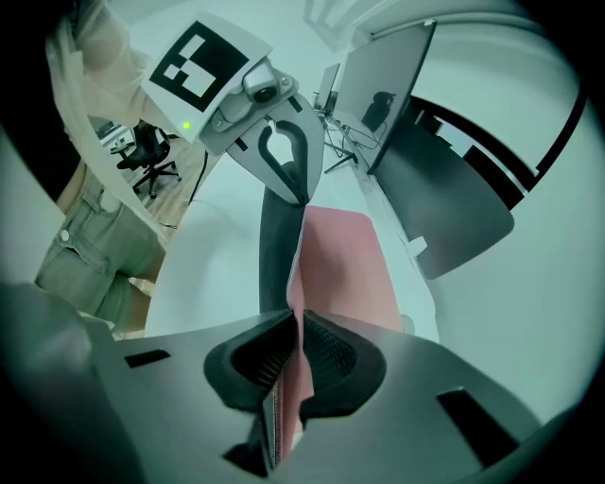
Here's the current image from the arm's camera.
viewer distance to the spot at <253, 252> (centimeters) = 27
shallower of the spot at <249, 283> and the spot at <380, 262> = spot at <249, 283>
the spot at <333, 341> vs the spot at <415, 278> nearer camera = spot at <333, 341>
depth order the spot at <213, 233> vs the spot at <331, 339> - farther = spot at <213, 233>
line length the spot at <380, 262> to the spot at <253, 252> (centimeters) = 28
